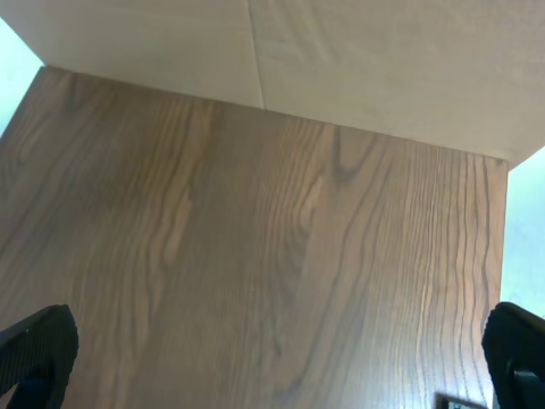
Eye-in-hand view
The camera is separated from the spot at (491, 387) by 0.45 meters.
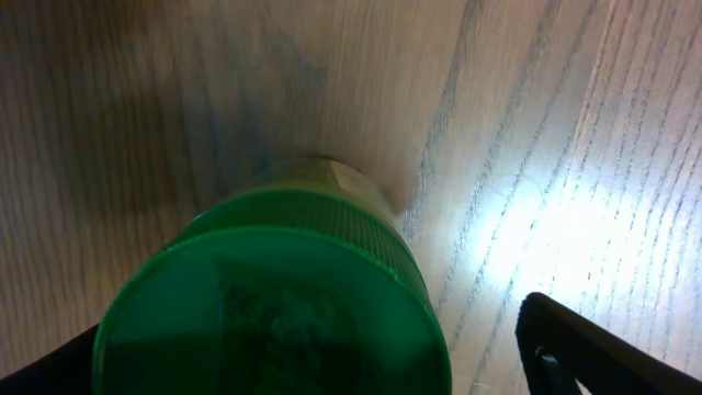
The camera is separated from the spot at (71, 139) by 0.14 meters.
